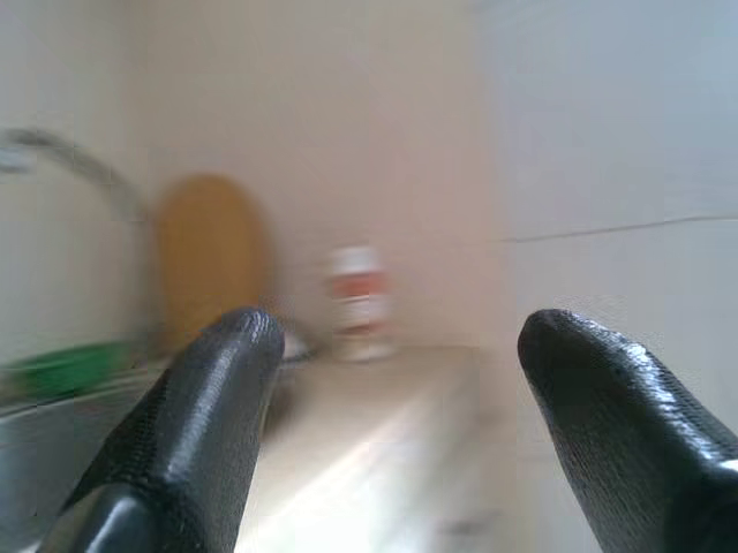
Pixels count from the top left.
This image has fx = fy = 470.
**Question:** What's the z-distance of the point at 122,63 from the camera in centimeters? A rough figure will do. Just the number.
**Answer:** 82

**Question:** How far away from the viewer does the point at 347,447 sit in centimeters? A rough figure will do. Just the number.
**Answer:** 31

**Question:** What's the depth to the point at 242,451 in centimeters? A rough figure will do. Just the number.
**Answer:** 8

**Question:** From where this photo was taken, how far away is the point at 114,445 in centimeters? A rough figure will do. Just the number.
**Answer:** 6

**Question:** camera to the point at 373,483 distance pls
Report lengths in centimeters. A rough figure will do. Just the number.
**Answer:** 33

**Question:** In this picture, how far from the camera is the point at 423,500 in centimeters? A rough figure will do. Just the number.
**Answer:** 39

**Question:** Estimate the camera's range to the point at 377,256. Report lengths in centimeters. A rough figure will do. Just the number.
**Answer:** 59

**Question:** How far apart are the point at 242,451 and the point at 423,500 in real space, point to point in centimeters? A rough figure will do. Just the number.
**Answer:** 35

